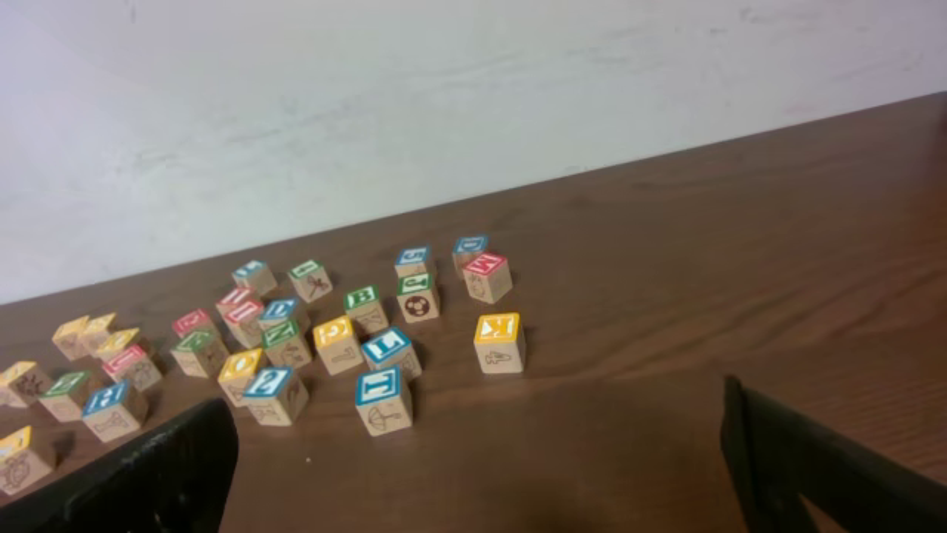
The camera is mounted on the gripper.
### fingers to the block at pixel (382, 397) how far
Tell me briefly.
22.3 centimeters away.

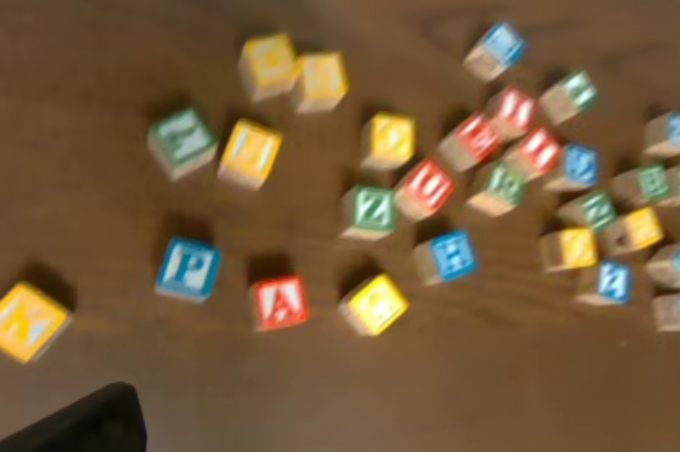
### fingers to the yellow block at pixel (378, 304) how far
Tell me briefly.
29.2 centimeters away.

